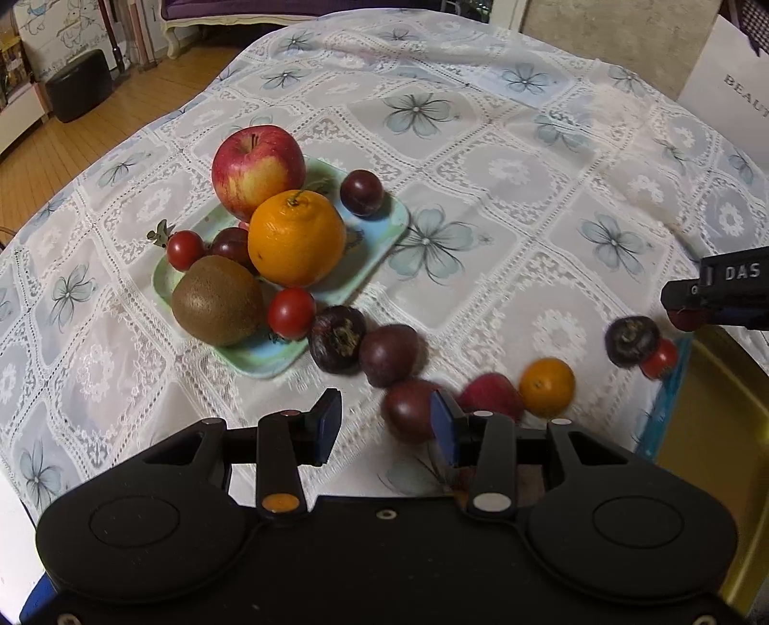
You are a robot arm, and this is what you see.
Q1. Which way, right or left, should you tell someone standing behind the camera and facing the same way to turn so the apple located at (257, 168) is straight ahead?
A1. left

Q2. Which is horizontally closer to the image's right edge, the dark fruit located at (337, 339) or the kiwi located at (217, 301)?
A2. the dark fruit

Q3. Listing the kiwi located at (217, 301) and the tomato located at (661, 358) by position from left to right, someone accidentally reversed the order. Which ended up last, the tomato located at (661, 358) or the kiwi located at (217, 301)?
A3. the kiwi

